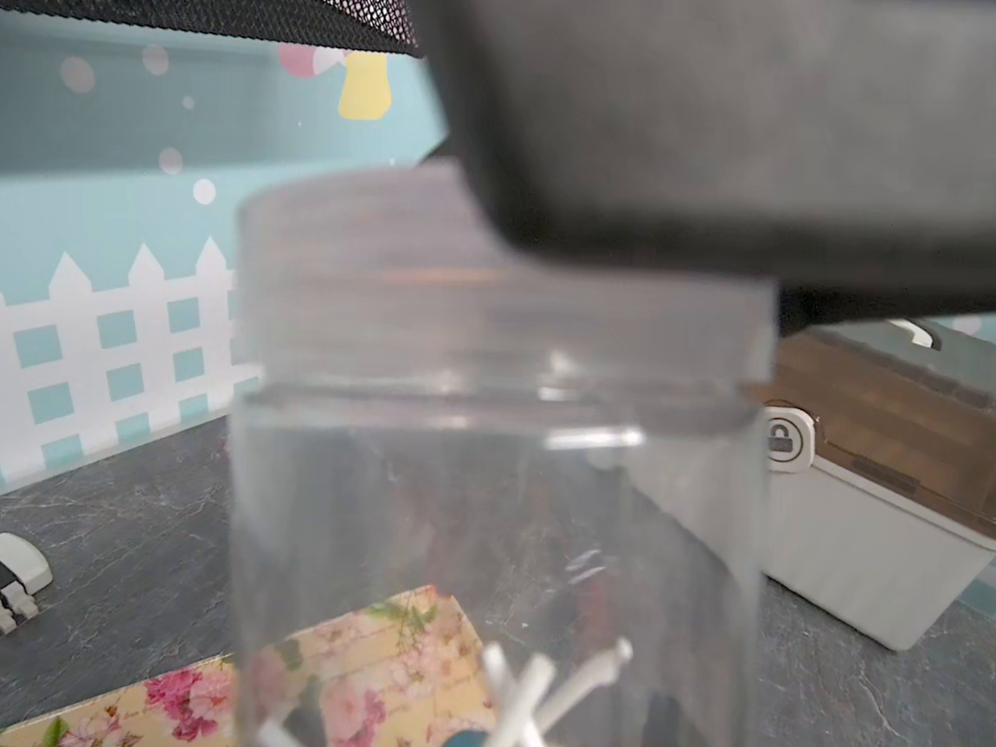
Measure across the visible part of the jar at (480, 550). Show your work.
Actual span: about 5.7 cm
Endpoints: (232, 550), (753, 551)
Apparent span = sqrt((753 - 232)^2 + (551 - 550)^2) = 521 px
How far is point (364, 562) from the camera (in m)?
0.055
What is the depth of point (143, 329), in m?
0.536
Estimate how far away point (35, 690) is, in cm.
34.1
